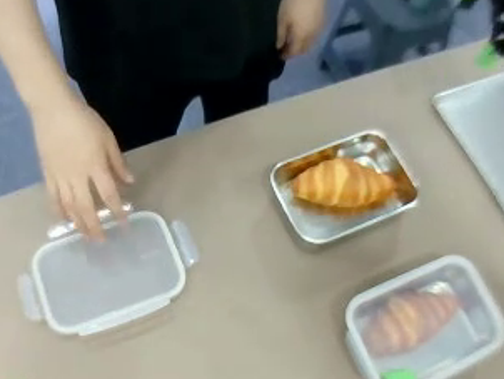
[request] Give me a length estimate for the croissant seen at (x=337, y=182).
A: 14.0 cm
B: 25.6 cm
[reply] A
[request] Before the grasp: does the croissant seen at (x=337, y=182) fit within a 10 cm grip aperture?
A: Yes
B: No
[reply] A
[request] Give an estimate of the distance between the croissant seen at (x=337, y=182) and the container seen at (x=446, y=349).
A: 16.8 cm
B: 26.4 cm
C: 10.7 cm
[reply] B
